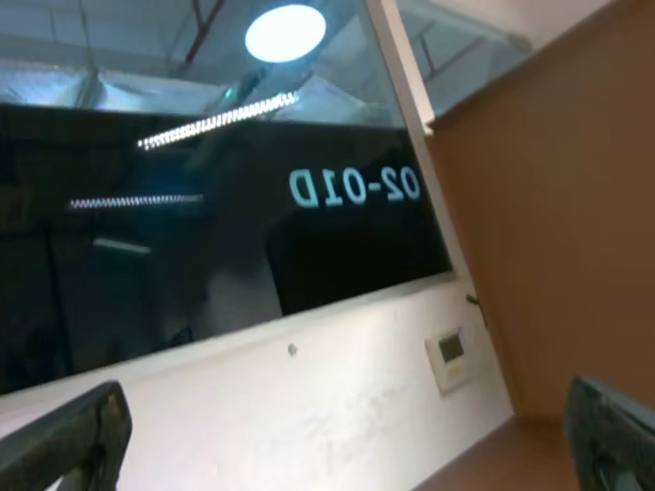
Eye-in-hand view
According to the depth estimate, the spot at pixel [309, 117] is 1103 mm from the camera.
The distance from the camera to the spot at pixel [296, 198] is 982 mm.
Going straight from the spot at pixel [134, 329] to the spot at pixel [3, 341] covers 163 mm.
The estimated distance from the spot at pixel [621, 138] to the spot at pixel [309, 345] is 764 mm.
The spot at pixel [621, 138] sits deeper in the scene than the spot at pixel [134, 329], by 178 mm.
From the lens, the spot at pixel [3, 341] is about 610 mm away.
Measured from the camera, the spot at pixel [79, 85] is 819 mm away.
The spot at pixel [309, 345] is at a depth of 834 mm.
